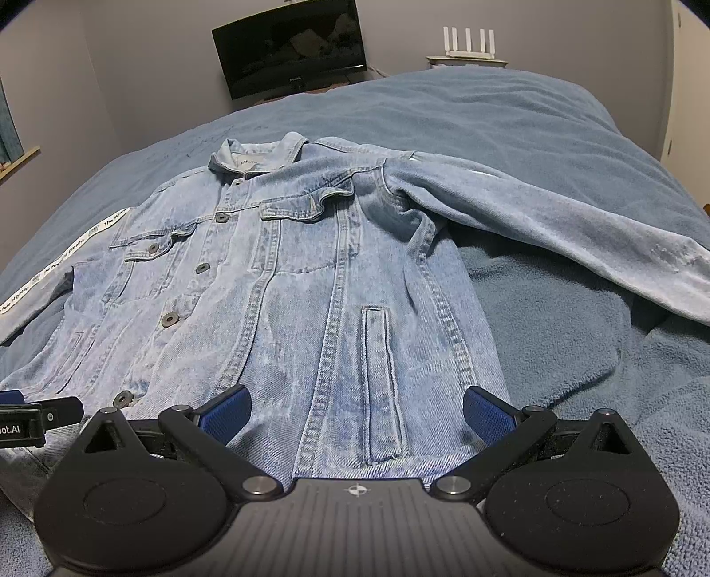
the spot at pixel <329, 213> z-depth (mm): 378
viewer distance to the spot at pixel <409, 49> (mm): 1332
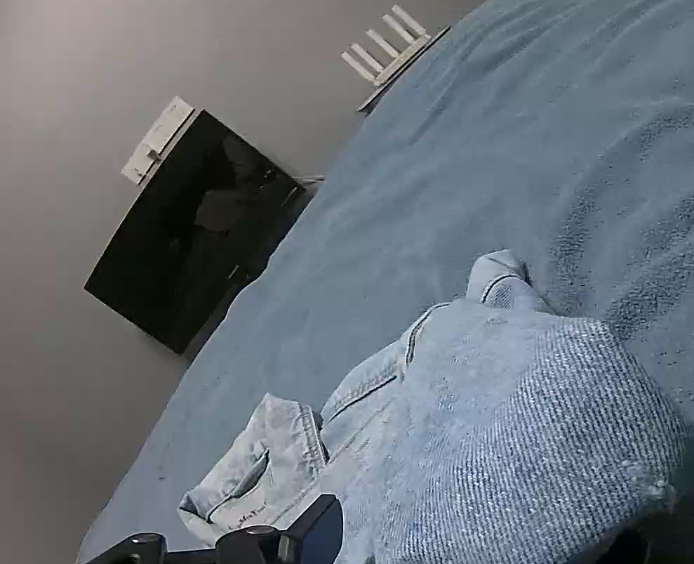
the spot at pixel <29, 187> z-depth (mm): 1791
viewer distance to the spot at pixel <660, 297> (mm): 209
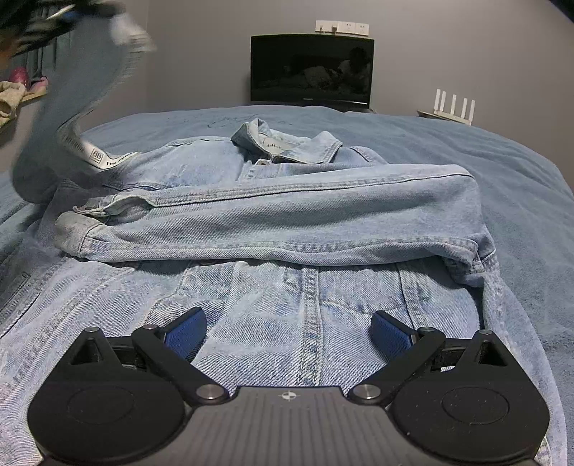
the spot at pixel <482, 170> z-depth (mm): 455
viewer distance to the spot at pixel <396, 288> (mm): 195
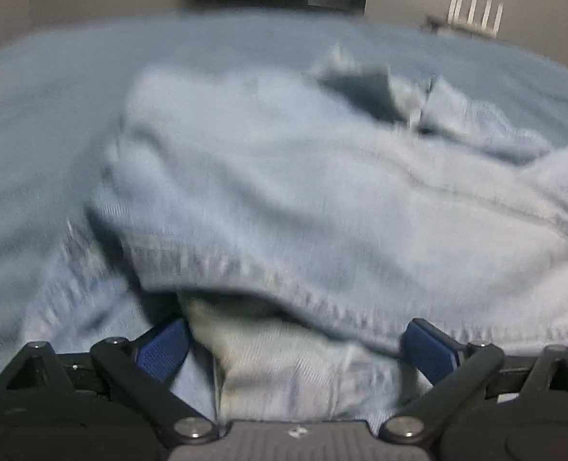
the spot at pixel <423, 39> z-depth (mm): 654
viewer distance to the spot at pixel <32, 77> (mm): 380
